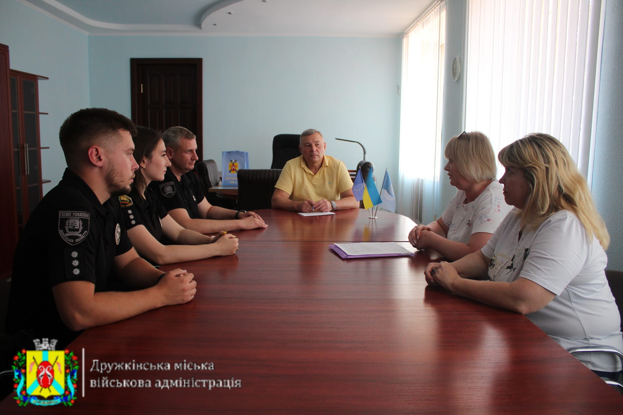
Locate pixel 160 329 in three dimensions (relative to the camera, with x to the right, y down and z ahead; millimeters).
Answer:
(-364, 293, 1075)

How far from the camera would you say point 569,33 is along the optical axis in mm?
2580

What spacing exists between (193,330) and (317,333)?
30cm

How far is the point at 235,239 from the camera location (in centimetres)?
182

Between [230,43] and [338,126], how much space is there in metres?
2.13

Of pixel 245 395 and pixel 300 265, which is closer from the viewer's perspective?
pixel 245 395

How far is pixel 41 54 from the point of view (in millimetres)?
5594

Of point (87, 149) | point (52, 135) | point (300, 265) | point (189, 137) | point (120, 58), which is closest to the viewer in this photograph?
point (87, 149)

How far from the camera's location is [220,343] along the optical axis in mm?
997

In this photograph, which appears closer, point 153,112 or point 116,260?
point 116,260

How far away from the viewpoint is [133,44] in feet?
23.0

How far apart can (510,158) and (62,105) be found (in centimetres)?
639

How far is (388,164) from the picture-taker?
720cm

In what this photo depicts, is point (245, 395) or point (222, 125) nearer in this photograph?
point (245, 395)

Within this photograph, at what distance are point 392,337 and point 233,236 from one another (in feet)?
3.18

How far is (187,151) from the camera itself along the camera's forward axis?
102 inches

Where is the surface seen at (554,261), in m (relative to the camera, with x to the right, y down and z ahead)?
(0.65, 0.15, 1.20)

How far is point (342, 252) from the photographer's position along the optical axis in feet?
6.04

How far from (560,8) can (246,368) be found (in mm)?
2891

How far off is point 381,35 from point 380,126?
4.55ft

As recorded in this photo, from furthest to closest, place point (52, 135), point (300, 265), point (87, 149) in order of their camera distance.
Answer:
point (52, 135) > point (300, 265) > point (87, 149)

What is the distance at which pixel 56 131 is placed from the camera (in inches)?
236

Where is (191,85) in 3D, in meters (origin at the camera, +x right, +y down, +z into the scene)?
(-1.91, -1.95, 7.11)
